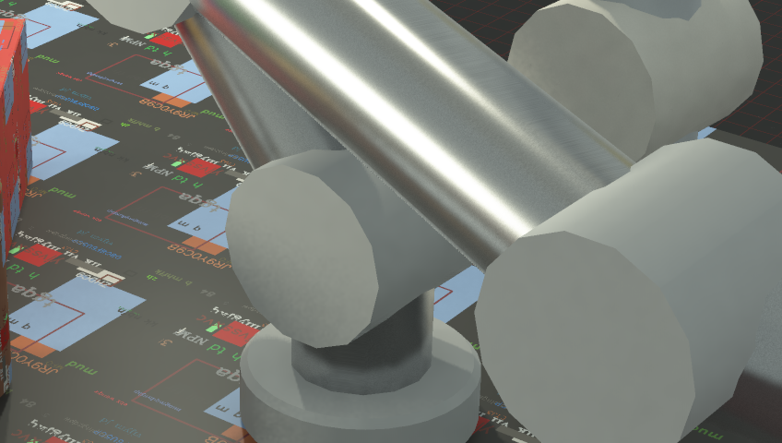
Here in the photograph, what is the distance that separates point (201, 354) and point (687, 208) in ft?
1.510

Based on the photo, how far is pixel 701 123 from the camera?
3.816ft

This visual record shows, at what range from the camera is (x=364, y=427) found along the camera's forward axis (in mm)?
1108

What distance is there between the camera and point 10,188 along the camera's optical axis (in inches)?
52.20

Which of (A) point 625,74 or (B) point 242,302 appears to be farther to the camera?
(B) point 242,302

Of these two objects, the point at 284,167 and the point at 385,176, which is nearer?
the point at 385,176

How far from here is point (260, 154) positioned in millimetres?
1102

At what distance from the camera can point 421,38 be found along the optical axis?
94.7 cm

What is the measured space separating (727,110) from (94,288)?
1.242ft

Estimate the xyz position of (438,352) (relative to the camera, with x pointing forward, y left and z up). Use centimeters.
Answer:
(116.9, -2.5, -6.9)

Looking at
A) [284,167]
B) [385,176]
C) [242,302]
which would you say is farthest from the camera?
[242,302]

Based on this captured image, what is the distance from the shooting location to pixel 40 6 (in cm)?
166.9

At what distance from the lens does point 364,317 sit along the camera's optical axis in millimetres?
1075

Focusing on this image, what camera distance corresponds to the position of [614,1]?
3.697 ft

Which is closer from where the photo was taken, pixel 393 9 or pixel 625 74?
pixel 393 9

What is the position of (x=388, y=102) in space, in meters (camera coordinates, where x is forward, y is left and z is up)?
(0.934, 0.001, 0.050)

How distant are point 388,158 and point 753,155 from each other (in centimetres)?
15.8

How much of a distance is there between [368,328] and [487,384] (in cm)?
14.1

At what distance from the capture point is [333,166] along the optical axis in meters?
1.071

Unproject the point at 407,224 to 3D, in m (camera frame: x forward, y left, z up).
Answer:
(1.075, -0.008, -0.002)

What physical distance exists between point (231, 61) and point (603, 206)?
0.319 m

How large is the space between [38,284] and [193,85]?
29.7 centimetres

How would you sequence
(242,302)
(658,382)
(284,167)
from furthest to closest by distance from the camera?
(242,302)
(284,167)
(658,382)
